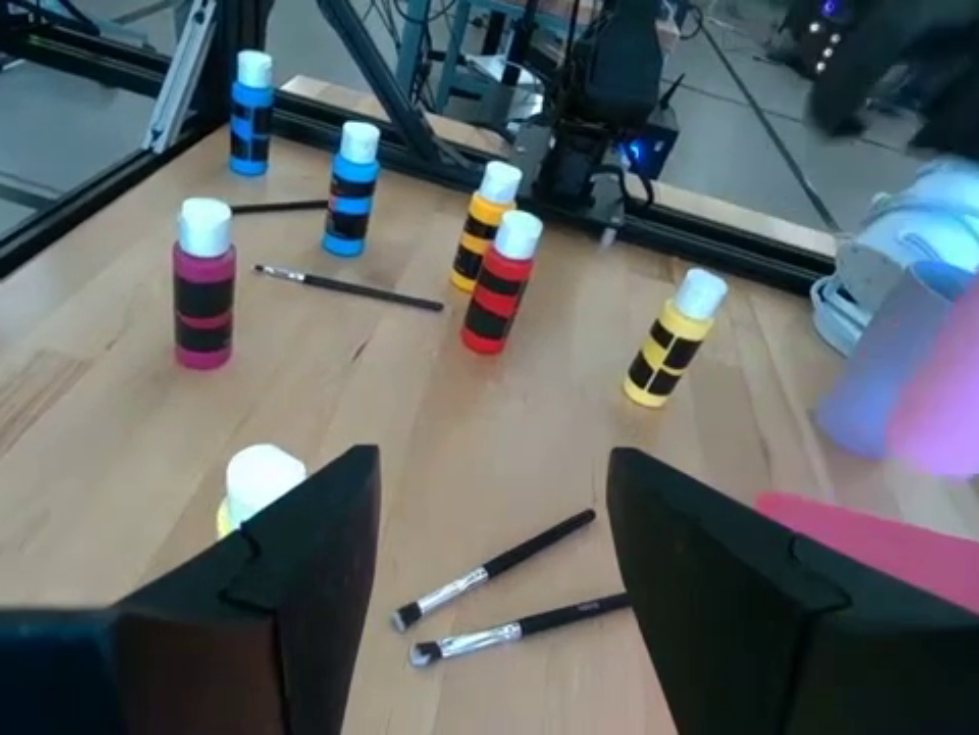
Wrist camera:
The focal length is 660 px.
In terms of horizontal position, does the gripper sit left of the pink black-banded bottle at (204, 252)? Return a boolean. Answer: False
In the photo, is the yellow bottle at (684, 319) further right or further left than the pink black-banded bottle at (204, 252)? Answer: right
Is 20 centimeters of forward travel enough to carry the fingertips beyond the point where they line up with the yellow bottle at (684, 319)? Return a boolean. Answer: False
